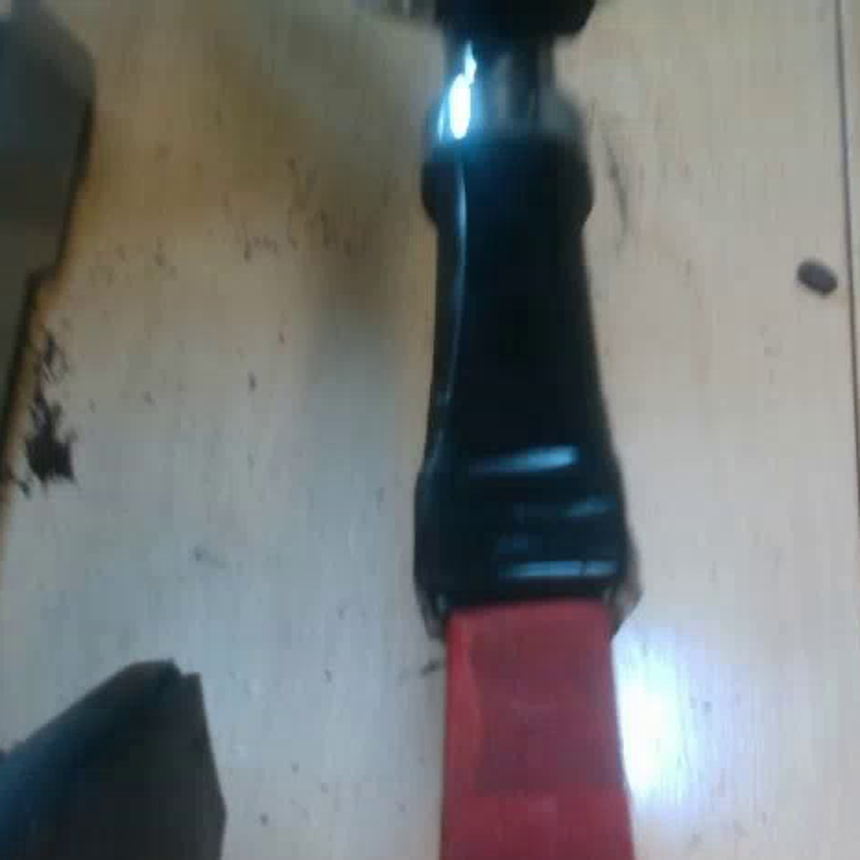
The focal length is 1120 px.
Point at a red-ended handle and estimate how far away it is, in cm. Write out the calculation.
Position in the image: (534, 803)
Edge pixels: (445, 743), (619, 743)
Size in the image = 619 - 445 = 174 px
Physical size ≈ 1.9 cm
Depth = focal length * physical size / size in the image = 1120 * 1.9 / 174 = 12.2 cm
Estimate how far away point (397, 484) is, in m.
0.316
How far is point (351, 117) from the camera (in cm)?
35.6
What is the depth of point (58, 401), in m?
0.321
